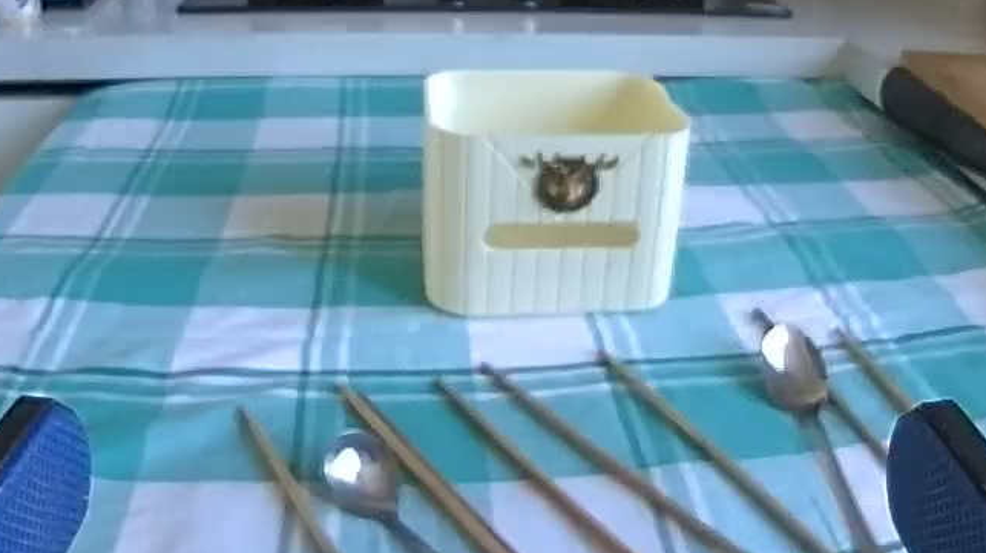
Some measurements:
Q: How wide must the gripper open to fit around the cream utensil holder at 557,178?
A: 15.7 centimetres.
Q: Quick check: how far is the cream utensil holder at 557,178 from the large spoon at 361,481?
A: 21.8 centimetres.
